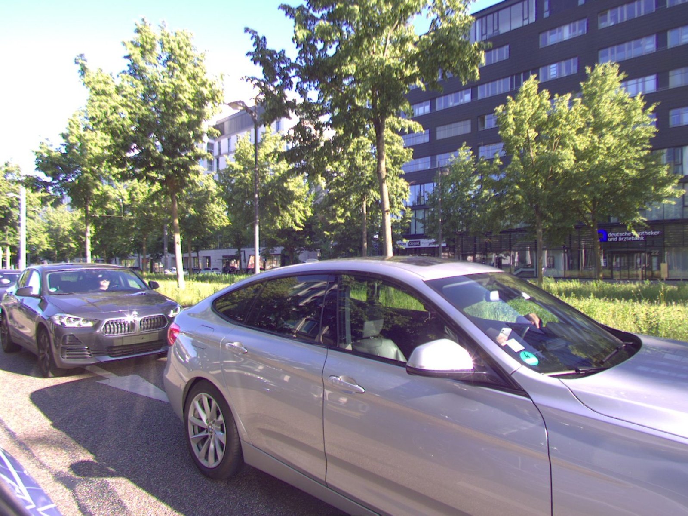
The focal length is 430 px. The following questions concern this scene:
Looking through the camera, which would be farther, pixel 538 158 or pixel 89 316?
pixel 538 158

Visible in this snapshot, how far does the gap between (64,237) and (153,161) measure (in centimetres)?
5950

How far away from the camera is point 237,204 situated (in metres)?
31.7

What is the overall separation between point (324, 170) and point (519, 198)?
9284mm

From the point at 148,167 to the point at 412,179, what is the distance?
39.4 meters

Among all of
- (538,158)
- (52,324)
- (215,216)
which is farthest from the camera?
(215,216)

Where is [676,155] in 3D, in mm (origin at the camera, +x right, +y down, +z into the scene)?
(28940, -8709, 36807)

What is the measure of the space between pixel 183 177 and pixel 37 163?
12.6 metres

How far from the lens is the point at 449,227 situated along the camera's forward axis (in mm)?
32904

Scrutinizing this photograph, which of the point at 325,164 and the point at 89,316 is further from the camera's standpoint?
the point at 325,164

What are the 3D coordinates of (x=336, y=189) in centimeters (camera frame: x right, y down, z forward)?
(-46, -433, 2780)

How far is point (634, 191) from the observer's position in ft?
79.9

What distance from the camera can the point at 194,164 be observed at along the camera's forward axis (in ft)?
51.5

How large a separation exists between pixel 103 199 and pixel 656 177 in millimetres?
32738

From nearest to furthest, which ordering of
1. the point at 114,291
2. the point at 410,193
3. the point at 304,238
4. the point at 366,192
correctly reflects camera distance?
the point at 114,291 → the point at 366,192 → the point at 410,193 → the point at 304,238

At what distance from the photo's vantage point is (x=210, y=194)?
104ft

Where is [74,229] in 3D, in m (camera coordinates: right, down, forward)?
(-35.37, -3.60, 56.89)

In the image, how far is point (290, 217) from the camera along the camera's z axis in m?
33.8

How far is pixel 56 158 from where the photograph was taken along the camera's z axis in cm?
2193

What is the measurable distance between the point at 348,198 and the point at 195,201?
62.3ft

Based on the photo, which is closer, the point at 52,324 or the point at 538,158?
the point at 52,324

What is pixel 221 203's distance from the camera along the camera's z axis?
38.6 metres

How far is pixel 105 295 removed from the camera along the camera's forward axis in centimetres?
651
